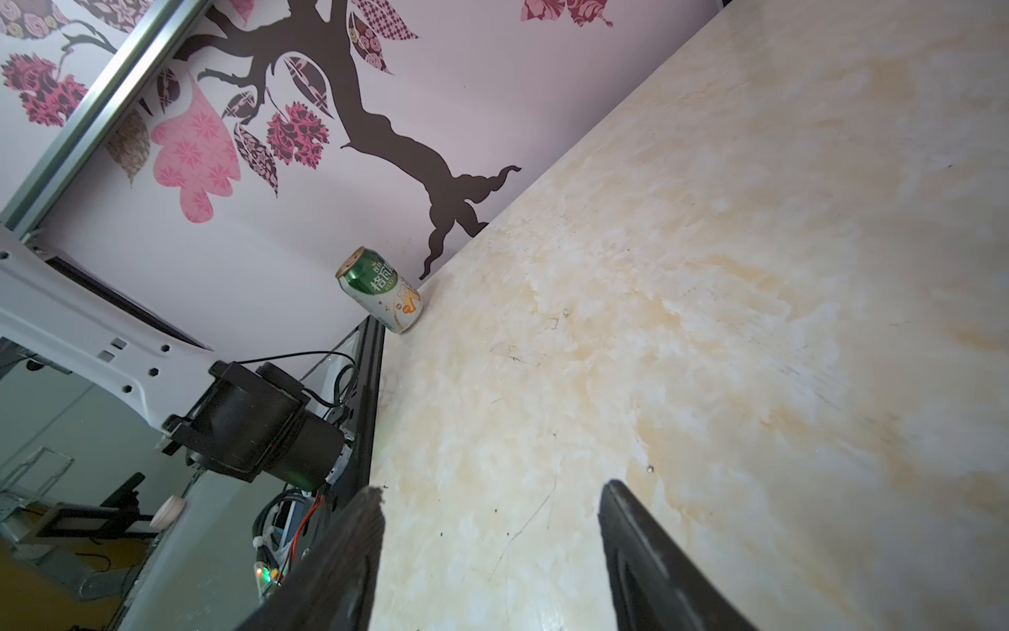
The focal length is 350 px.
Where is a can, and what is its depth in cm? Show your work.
Position in the image: (382, 289)
Edge pixels: (363, 309), (398, 274)
Apparent size = sqrt((398 - 363)^2 + (309 - 274)^2) = 49 px
True size: about 6.3 cm
Depth = focal length * true size / apparent size = 350 * 6.3 / 49 = 45.0 cm
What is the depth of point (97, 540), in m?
1.90
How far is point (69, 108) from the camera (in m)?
0.46
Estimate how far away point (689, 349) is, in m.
0.21
